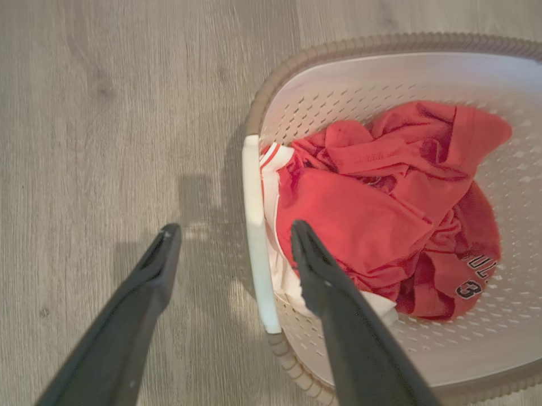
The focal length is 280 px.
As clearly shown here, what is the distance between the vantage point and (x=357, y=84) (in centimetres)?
23.4

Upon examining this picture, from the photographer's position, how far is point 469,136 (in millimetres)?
271

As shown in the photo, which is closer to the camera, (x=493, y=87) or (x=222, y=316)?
(x=493, y=87)

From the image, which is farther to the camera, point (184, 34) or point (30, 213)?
point (184, 34)

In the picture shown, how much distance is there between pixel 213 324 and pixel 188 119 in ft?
0.78

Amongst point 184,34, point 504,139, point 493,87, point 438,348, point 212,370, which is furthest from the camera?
point 184,34

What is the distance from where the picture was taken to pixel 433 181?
279 millimetres

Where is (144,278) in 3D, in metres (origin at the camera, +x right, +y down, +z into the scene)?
(-0.035, 0.021, 0.073)

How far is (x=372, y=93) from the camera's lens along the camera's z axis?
0.826ft

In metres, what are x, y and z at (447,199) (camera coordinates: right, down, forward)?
(0.172, -0.003, 0.283)

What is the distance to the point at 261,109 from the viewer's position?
0.587ft

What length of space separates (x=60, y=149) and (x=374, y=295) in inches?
14.47

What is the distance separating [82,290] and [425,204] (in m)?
0.36

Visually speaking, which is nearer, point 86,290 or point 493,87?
point 493,87

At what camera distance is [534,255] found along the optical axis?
27.2cm

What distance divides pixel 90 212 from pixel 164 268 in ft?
0.90

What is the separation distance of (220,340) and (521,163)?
34.9 centimetres

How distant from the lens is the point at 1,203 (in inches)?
10.82

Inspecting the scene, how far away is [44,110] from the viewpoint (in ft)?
0.95

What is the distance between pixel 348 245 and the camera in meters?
0.27

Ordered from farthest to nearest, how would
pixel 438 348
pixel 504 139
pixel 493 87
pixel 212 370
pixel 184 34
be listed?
pixel 184 34, pixel 212 370, pixel 504 139, pixel 493 87, pixel 438 348

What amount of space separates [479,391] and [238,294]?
0.694ft

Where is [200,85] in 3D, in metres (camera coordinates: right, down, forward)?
(-0.086, -0.142, 0.324)
